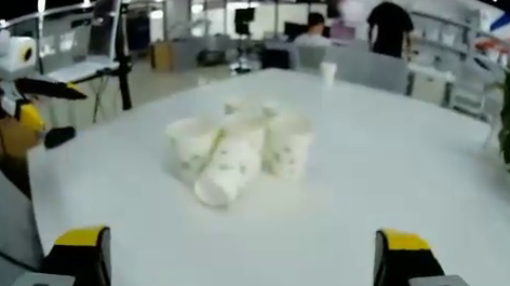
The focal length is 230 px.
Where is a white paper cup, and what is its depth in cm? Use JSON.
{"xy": [191, 143], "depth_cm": 31.2}
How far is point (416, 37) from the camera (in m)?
3.231
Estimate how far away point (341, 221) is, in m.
0.261
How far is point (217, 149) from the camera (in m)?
0.323
